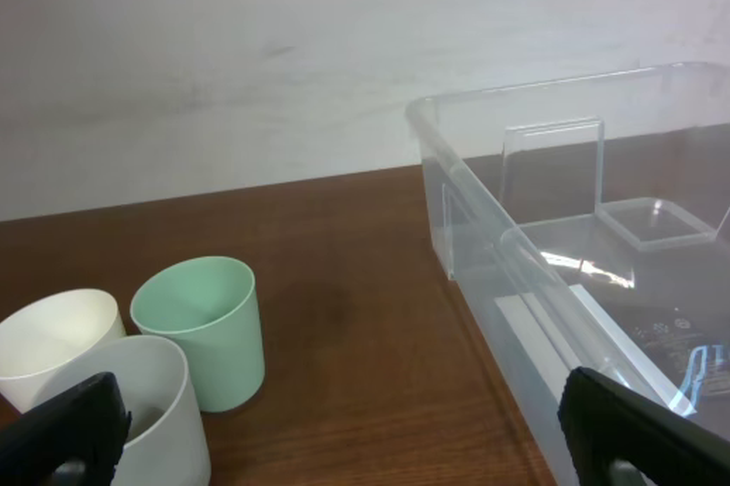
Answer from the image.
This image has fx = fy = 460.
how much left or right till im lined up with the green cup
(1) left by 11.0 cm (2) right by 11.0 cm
1
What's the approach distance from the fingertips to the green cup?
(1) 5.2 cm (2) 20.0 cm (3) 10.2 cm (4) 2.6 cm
2
